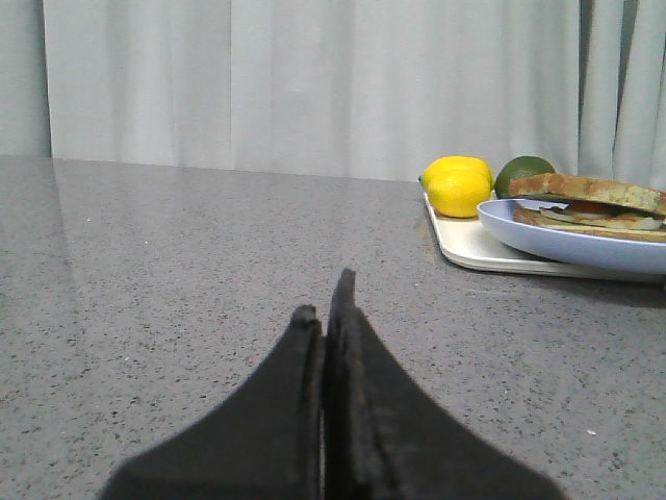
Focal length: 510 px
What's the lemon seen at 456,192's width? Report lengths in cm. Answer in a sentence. The true width of the lemon seen at 456,192 is 6.9 centimeters.
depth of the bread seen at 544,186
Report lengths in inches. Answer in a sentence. From the viewpoint of this photo, the bread seen at 544,186 is 17.8 inches away.
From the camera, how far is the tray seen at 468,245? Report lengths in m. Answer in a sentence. Relative to the camera, the tray seen at 468,245 sits at a depth of 0.512 meters.
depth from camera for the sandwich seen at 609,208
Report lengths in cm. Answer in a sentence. The z-distance from the camera to the sandwich seen at 609,208 is 46.8 centimeters.
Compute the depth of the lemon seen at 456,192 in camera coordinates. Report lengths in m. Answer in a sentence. Measured from the camera, the lemon seen at 456,192 is 0.573 meters away.
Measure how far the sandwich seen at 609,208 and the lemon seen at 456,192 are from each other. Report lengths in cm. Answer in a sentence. Measured in 3D, the distance from the sandwich seen at 609,208 to the lemon seen at 456,192 is 15.6 centimeters.
